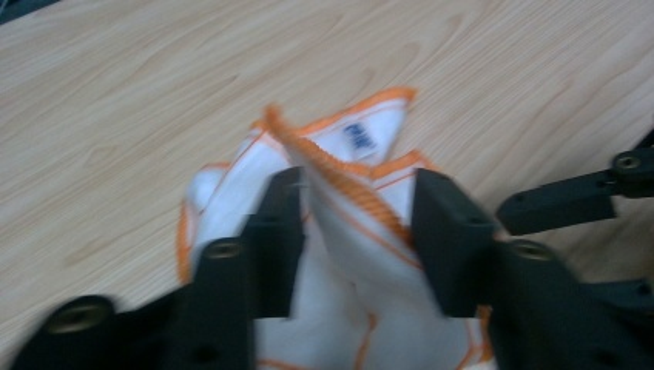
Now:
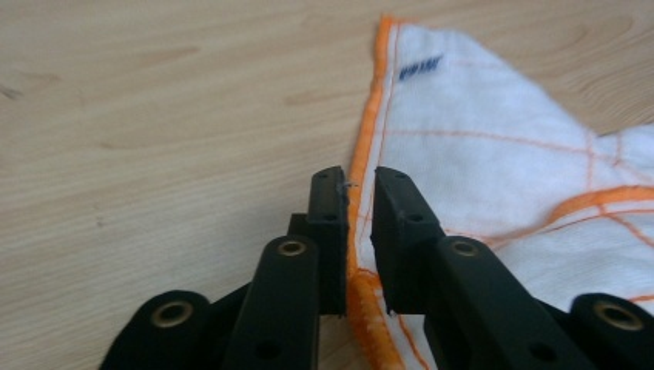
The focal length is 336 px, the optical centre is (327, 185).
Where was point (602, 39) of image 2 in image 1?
[389, 78]
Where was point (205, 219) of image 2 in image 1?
out of view
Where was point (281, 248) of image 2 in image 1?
on the gripper
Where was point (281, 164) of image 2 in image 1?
hidden
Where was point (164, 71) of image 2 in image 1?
out of view
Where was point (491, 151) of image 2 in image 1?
hidden
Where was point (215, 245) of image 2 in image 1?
out of view
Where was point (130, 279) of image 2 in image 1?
out of view
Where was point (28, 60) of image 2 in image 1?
out of view
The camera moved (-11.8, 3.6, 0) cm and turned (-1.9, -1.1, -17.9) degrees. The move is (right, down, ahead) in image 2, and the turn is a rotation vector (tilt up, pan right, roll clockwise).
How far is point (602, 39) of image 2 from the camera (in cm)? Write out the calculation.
In image 1: (389, 78)
Lens distortion: small
Corrected for the turn = (389, 78) rotated by (1.9, 1.1, 17.9) degrees = (428, 91)
Parallax in x = 428 - 602 = -174 px
Pixels from centre = 428 - 327 = 101 px
Depth = (focal length · move right - pixels from centre · move ahead) / parallax = (336 · (-11.8) - 101 · 0) / (-174) = (-3964.8 - 0) / (-174) = -3964.8 / (-174) = 22.8 cm
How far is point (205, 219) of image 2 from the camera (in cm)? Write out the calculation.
In image 1: out of view, so can't triangulate
Estimated depth ≈ 14.6 cm
